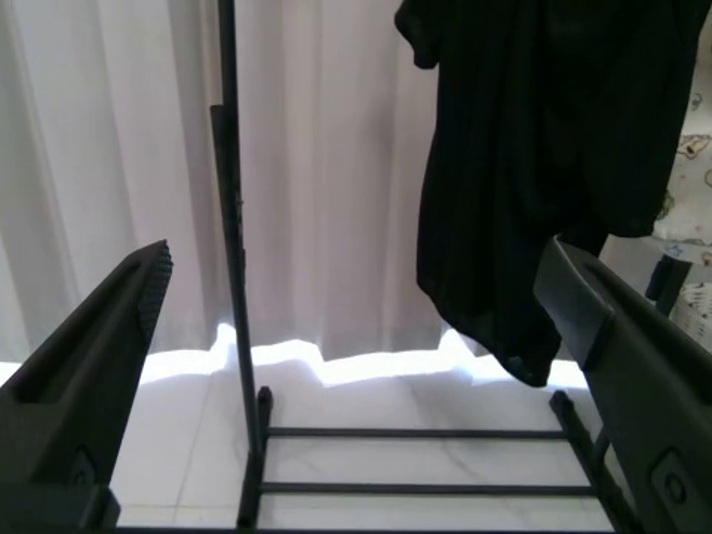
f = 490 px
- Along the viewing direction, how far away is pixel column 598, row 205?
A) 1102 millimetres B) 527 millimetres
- B)
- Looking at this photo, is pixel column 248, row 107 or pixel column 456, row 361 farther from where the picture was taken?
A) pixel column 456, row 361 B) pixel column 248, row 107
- A)
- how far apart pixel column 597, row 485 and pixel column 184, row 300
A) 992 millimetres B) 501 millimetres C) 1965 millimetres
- A)
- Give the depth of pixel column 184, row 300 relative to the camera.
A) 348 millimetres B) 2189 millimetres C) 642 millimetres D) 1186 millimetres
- D)
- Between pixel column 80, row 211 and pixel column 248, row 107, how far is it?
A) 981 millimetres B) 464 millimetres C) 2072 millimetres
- B)
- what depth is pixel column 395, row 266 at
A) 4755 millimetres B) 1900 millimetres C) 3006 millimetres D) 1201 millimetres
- D)
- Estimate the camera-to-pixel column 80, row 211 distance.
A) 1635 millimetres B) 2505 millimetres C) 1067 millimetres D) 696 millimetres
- C)
